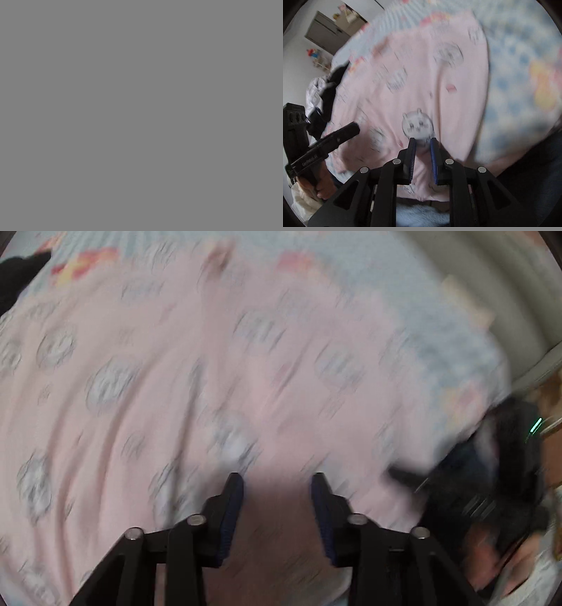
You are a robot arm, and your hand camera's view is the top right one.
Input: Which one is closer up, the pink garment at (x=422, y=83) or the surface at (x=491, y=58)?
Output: surface at (x=491, y=58)
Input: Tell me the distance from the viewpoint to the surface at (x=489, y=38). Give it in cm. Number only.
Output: 9.8
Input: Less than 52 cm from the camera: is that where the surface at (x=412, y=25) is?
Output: yes
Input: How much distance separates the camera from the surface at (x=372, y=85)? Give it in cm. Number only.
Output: 21.1
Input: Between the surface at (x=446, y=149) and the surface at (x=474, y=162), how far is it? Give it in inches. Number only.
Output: 1.3
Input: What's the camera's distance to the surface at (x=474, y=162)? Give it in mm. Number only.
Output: 88
